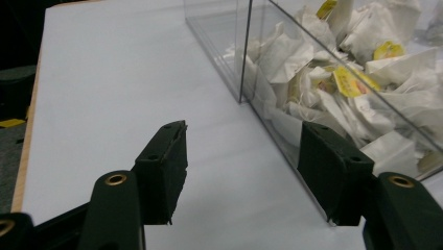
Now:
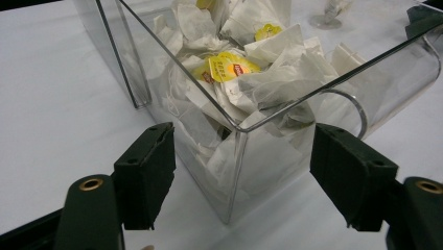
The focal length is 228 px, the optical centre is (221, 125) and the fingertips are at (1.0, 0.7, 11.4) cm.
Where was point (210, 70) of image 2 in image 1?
[337, 83]
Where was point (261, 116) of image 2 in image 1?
[401, 137]
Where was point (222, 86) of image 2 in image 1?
[349, 101]
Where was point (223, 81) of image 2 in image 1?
[350, 96]
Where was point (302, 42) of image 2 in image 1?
[434, 66]
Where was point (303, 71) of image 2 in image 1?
[441, 98]
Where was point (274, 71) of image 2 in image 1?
[410, 94]
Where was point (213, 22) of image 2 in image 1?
[332, 34]
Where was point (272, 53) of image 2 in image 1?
[398, 74]
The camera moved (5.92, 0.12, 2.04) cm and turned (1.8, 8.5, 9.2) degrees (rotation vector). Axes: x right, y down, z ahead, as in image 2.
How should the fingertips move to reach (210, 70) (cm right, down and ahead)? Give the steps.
Match in image 1: (337, 83)
Lens distortion: small
Corrected for the turn = (337, 83) rotated by (-1.8, -8.5, -9.2) degrees = (290, 78)
Disparity in x = 290 − 210 = 80 px
Pixels from centre = 290 − 221 = 69 px
Depth = (focal length × move right − pixels from centre × move ahead) / disparity = (228 × 5.92 − 69 × 2.04) / 80 = (1349.76 − 140.76) / 80 = 1209 / 80 = 15.1 cm
Right of the camera = (x − centre x) × depth / focal length = (210 − 221) × 15.1 / 228 = -0.7 cm
Down from the camera = (y − centre y) × depth / focal length = (70 − 125) × 15.1 / 228 = -3.6 cm
Offset = (right, down, depth) − fingertips = (-0.7, -3.6, 15.1) − (1.0, 0.7, 11.4) = (-1.7, -4.3, 3.7) cm
Would closing now pinch that exact spot? no
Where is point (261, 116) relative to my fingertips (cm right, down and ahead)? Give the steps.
Match in image 1: (401, 137)
Lens distortion: small
Corrected for the turn = (401, 137) rotated by (-1.8, -8.5, -9.2) degrees = (352, 119)
Disparity in x = 352 − 261 = 91 px
Pixels from centre = 352 − 221 = 131 px
Depth = (focal length × move right − pixels from centre × move ahead) / disparity = (228 × 5.92 − 131 × 2.04) / 91 = (1349.76 − 267.24) / 91 = 1082.52 / 91 = 11.9 cm
Right of the camera = (x − centre x) × depth / focal length = (261 − 221) × 11.9 / 228 = 2.1 cm
Down from the camera = (y − centre y) × depth / focal length = (116 − 125) × 11.9 / 228 = -0.5 cm
Offset = (right, down, depth) − fingertips = (2.1, -0.5, 11.9) − (1.0, 0.7, 11.4) = (1.1, -1.2, 0.5) cm
Would closing now pinch that exact spot? maybe
